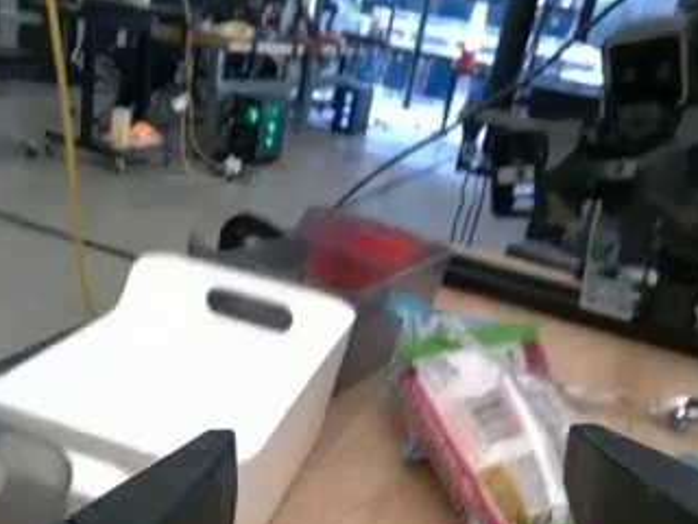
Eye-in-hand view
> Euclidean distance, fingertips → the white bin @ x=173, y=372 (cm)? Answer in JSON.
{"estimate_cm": 37.2}
